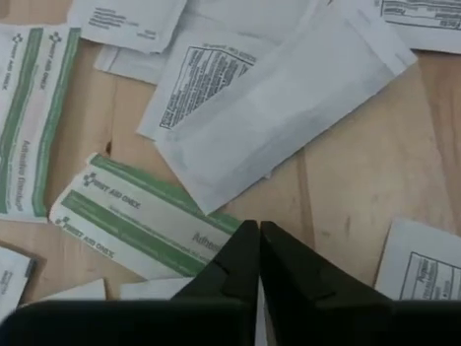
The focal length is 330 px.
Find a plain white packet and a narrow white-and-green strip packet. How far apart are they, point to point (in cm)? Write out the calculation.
Plain white packet: at (341, 59), depth ~ 11.2 cm
Narrow white-and-green strip packet: at (128, 213), depth ~ 11.6 cm
Offset in the image plane ~ 9.3 cm
Depth offset = 11.6 - 11.2 = 0.4 cm
Total distance = sqrt(offset in the image plane**2 + depth offset**2) = sqrt(9.3**2 + 0.4**2) = 9.3 cm
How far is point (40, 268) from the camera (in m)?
0.119
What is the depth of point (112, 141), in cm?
12.4
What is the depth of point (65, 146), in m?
0.127
